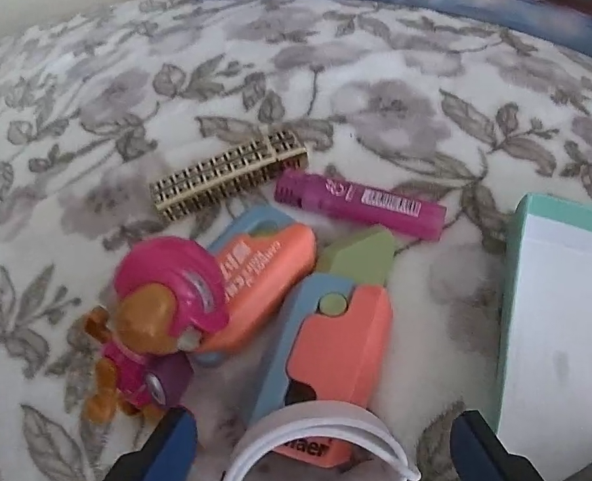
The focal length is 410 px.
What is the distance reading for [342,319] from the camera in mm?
145

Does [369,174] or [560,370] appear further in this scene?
[369,174]

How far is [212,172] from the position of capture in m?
0.199

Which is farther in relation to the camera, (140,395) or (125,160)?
(125,160)

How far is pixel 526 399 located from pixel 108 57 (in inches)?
16.11

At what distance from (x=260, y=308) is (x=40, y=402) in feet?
0.406

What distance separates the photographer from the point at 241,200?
0.204 meters

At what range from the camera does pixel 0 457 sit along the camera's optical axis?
14.3cm

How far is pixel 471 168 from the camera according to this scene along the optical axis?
201 millimetres

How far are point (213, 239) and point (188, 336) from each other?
0.067 metres

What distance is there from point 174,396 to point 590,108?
31.3 cm

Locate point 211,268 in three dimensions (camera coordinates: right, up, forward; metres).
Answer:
(-0.028, -0.009, 0.132)

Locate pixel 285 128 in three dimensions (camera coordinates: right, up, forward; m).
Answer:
(-0.006, 0.064, 0.224)

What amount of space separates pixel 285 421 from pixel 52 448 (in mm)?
126

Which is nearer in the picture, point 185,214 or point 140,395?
point 140,395

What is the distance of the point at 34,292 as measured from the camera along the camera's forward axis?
193 mm

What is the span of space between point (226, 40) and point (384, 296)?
260 mm

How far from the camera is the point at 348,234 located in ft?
0.611

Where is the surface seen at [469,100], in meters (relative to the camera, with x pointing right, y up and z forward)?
(0.109, 0.094, 0.232)

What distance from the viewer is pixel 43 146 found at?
0.266 m

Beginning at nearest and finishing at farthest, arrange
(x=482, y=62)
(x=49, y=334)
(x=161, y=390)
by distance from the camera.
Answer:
1. (x=161, y=390)
2. (x=49, y=334)
3. (x=482, y=62)

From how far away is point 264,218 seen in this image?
0.174 m

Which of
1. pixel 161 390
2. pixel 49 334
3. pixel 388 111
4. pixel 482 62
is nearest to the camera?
pixel 161 390
